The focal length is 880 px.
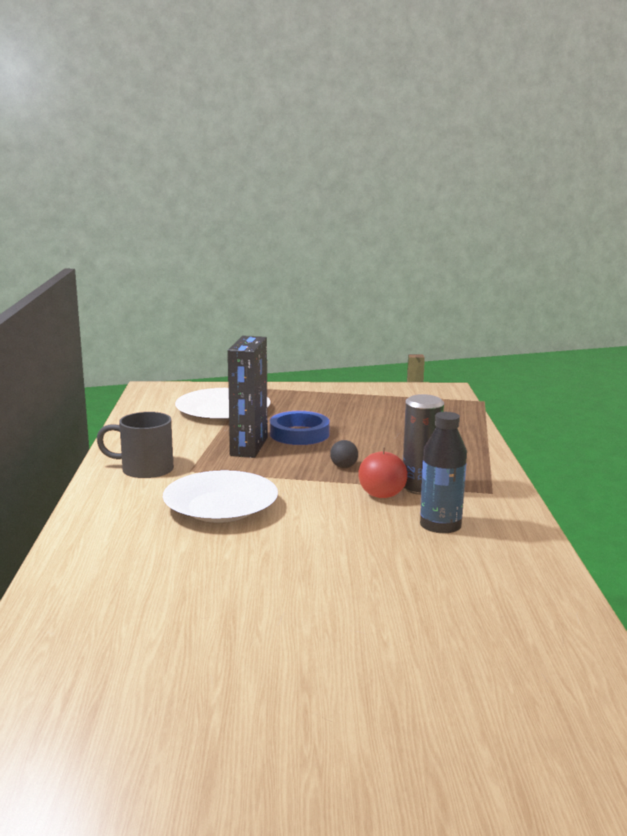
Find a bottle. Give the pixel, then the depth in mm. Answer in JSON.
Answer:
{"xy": [443, 477], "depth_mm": 1100}

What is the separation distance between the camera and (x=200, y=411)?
5.089 feet

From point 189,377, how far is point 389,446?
126.11 inches

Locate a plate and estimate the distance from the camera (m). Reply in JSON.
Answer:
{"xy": [220, 495], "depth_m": 1.220}

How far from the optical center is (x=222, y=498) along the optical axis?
1210 mm

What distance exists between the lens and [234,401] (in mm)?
1333

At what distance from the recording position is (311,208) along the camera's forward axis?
441.8 centimetres

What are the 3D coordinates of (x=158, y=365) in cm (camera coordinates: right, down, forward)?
(-78.2, -26.6, 444.4)

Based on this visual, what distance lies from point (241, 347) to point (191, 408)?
270 mm

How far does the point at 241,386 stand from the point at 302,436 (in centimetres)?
14.7

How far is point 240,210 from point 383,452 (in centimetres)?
331.2

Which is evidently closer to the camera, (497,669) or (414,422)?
(497,669)

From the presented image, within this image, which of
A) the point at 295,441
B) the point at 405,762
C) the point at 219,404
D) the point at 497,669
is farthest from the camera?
the point at 219,404

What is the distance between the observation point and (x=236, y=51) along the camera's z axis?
13.362ft

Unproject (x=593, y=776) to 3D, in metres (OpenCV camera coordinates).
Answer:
(0.228, 0.293, 0.717)

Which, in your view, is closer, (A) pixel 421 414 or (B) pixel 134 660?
(B) pixel 134 660

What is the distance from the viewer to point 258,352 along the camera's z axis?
1.331 metres

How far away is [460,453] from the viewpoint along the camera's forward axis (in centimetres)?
109.7

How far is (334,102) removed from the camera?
428.2 centimetres
